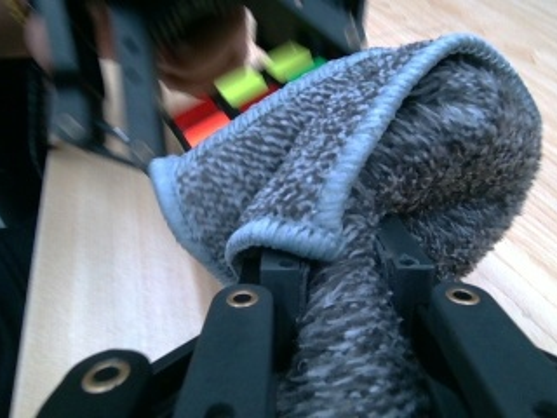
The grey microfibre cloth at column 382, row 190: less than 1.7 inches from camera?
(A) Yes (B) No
B
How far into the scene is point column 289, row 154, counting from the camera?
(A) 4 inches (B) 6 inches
A
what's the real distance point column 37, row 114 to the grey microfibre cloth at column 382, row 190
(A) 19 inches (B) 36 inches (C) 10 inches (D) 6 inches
C
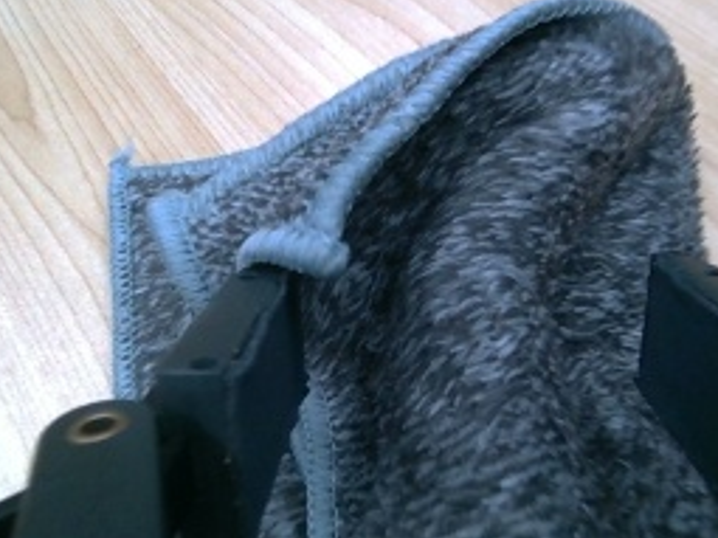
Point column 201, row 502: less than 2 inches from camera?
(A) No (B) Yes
A
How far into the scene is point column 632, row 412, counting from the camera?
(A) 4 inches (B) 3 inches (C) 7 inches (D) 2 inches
A
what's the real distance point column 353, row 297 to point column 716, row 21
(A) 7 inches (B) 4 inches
A
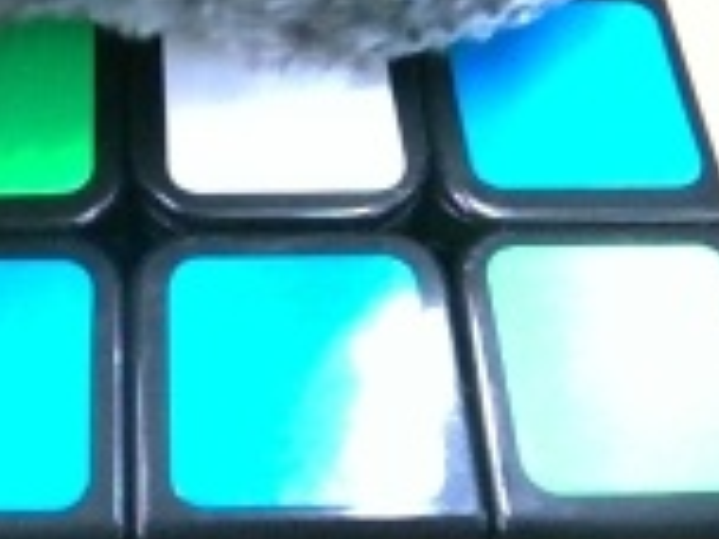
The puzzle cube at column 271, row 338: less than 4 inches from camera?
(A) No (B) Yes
B
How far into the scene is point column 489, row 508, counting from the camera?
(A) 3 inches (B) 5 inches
A
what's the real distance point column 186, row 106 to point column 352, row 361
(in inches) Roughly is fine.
1 inch.
